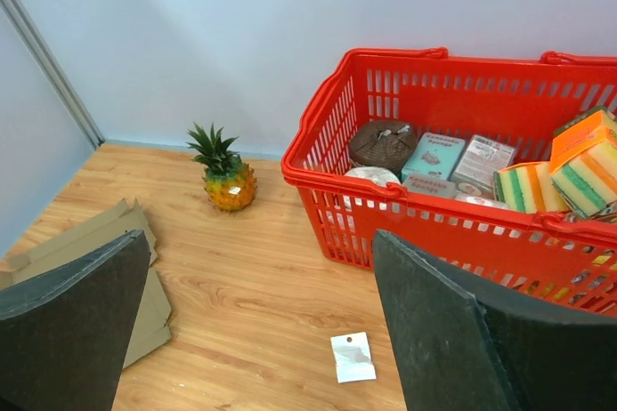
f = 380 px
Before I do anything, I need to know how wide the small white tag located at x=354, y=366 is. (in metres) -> roughly 0.05 metres
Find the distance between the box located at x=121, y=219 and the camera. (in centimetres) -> The box located at x=121, y=219 sits about 82 centimetres away.
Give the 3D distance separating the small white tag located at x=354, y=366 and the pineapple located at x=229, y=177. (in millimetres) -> About 378 millimetres, straight-line.
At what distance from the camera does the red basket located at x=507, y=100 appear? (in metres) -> 0.59 metres, roughly.
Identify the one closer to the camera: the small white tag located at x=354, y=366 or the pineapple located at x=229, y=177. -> Closer: the small white tag
